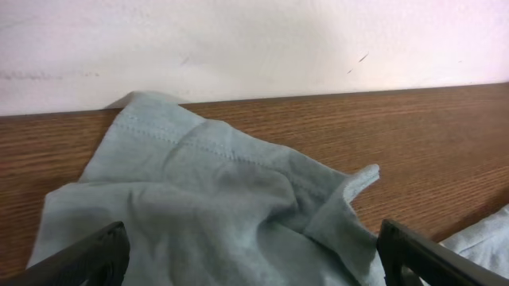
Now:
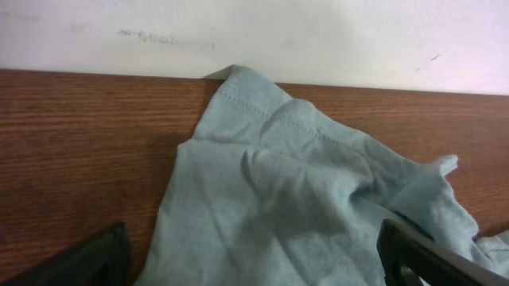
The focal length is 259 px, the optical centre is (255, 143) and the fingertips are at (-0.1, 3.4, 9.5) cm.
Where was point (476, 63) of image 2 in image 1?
[410, 59]
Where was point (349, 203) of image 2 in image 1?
[256, 235]
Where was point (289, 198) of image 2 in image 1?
[180, 239]
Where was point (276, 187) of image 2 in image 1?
[164, 228]
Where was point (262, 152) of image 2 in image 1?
[151, 189]
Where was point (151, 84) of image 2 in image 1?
[36, 123]
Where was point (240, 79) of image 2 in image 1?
[137, 107]
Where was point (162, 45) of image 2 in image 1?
[33, 81]
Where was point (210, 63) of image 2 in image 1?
[102, 92]
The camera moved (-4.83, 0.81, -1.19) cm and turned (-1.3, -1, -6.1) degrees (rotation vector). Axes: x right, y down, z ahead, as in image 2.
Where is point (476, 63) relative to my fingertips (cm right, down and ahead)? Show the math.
Same point in image 1: (410, 59)
Lens distortion: small
Corrected for the turn = (410, 59) rotated by (1.3, 1, 6.1) degrees = (426, 69)
Disparity in x = 426 - 476 = -50 px
Pixels from centre = 426 - 255 = 171 px
Depth = (focal length * move right - pixels from centre * move ahead) / disparity = (259 * (-4.83) - 171 * (-1.19)) / (-50) = (-1250.97 - (-203.49)) / (-50) = -1047.48 / (-50) = 20.9 cm
Right of the camera: about 18.1 cm
Down from the camera: about -6.6 cm
From the fingertips = (right, down, depth) - fingertips = (18.1, -6.6, 20.9) - (-0.1, 3.4, 9.5) = (18.2, -10.0, 11.4) cm
Would the fingertips close on that exact spot? no
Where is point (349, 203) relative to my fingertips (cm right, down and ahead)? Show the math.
Same point in image 1: (256, 235)
Lens distortion: small
Corrected for the turn = (256, 235) rotated by (1.3, 1, 6.1) degrees = (251, 228)
Disparity in x = 251 - 349 = -98 px
Pixels from centre = 251 - 255 = -4 px
Depth = (focal length * move right - pixels from centre * move ahead) / disparity = (259 * (-4.83) - (-4) * (-1.19)) / (-98) = (-1250.97 - 4.76) / (-98) = -1255.73 / (-98) = 12.8 cm
Right of the camera = (x - centre x) * depth / focal length = (349 - 255) * 12.8 / 259 = 4.6 cm
Down from the camera = (y - centre y) * depth / focal length = (203 - 143) * 12.8 / 259 = 3.0 cm
From the fingertips = (right, down, depth) - fingertips = (4.6, 3.0, 12.8) - (-0.1, 3.4, 9.5) = (4.7, -0.4, 3.3) cm
Would the fingertips close on that exact spot? no
